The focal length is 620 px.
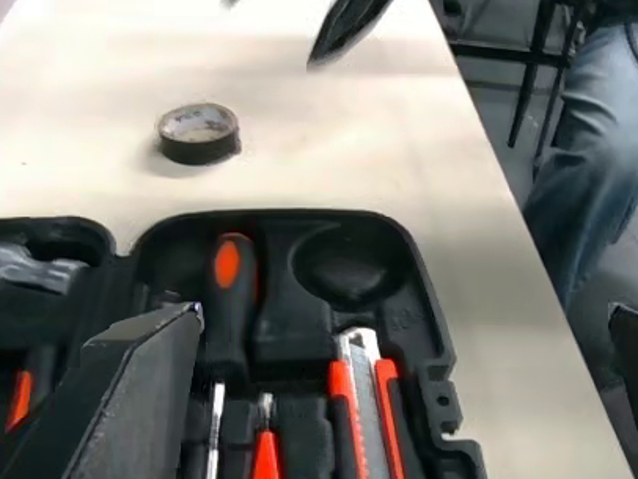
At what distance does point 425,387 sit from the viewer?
0.244 meters

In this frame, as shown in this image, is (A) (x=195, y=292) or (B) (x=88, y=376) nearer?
(B) (x=88, y=376)

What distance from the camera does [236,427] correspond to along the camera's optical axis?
0.769 feet

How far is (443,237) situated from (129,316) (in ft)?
0.572

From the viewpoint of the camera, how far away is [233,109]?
0.444m

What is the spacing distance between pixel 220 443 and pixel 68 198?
0.201m

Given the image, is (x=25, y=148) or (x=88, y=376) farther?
(x=25, y=148)

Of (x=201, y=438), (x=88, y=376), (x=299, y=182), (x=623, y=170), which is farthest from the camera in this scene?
(x=623, y=170)

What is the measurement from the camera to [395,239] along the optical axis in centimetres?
31.6

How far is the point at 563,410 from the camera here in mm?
263

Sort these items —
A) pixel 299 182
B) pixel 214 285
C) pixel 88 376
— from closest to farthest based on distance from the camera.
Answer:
pixel 88 376, pixel 214 285, pixel 299 182

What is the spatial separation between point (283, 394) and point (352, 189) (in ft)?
0.536

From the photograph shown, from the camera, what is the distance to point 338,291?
29.7 centimetres

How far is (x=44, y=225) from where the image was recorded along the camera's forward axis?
0.318 metres

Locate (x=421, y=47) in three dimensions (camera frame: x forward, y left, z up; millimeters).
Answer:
(532, -86, 160)

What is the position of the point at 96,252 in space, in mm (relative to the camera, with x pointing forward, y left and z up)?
(312, 109, -7)

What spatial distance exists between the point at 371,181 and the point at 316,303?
127 mm

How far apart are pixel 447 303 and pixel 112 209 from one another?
193 mm

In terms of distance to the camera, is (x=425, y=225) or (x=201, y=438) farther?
(x=425, y=225)

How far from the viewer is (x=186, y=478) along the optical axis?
8.64 inches

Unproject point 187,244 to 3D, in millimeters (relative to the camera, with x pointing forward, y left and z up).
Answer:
(322, 66, -3)

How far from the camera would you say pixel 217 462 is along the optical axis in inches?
8.81

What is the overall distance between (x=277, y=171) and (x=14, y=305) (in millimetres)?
173
